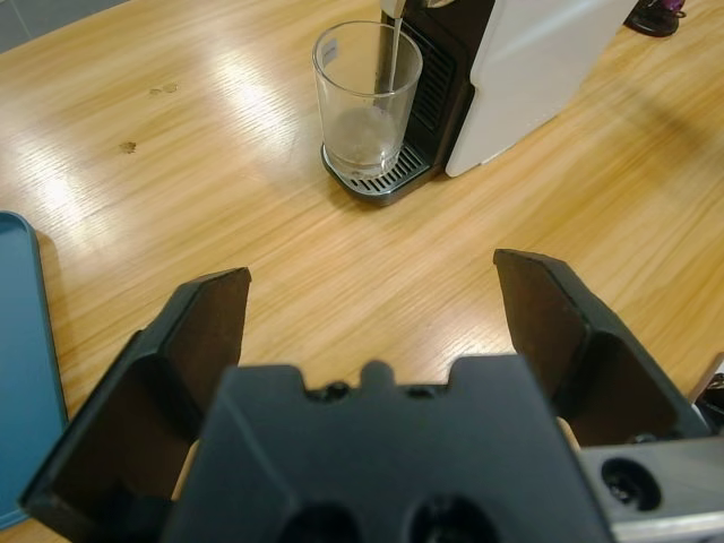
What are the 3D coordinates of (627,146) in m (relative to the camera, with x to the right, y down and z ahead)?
(0.281, -0.160, 0.363)

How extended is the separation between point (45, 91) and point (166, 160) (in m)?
0.165

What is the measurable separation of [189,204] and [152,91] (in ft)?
0.481

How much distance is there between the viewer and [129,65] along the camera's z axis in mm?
346

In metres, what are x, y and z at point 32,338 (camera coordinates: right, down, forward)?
(-0.250, 0.034, 0.243)

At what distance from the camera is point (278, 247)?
11.30 inches

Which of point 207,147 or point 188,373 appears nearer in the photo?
point 188,373

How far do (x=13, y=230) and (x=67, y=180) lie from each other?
6.0 centimetres

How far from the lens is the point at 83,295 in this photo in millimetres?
259

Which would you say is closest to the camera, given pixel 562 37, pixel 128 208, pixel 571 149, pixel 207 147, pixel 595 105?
pixel 562 37

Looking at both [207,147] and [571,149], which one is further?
[571,149]

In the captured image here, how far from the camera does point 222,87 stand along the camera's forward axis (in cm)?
34.5

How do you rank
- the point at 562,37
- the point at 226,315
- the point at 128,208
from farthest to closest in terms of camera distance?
the point at 128,208
the point at 562,37
the point at 226,315

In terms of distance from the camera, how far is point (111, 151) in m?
0.307

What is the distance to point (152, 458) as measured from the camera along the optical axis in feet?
0.244

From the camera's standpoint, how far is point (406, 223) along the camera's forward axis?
0.306 m

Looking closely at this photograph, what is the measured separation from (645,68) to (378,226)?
1.399 ft

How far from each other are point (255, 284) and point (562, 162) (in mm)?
328

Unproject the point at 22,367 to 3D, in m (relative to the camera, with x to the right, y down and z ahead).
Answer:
(-0.251, 0.054, 0.236)

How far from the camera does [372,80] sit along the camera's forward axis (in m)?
0.277

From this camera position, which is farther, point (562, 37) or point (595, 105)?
point (595, 105)

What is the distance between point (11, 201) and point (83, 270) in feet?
0.339

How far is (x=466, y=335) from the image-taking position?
0.896 feet
